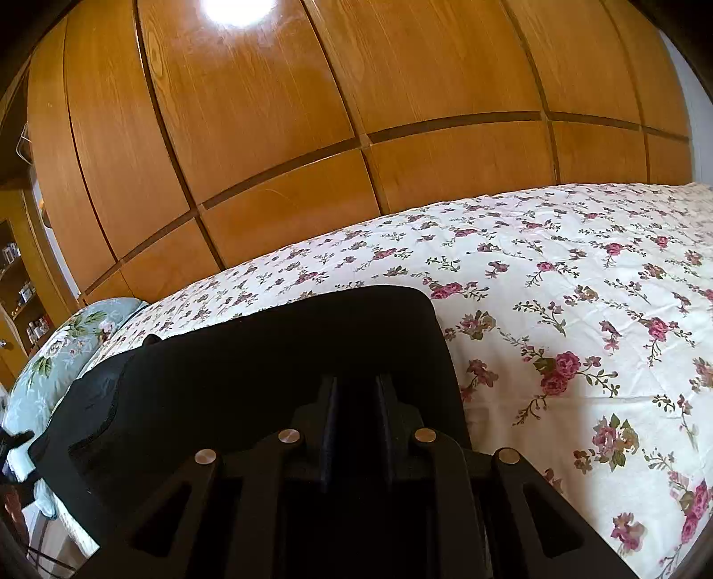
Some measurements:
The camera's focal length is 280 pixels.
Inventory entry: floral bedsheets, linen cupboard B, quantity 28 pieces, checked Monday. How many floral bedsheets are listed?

28 pieces

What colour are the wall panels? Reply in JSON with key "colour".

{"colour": "brown"}

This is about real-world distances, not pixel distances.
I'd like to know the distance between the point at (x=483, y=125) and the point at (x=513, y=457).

They're about 0.560 metres apart.

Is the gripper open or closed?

The gripper is partly open, with a gap between its fingers.

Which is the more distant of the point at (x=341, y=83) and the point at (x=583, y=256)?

That's the point at (x=341, y=83).

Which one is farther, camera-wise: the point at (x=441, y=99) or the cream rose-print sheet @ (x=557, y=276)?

The farther one is the point at (x=441, y=99).

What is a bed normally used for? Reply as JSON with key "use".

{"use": "sleeping"}

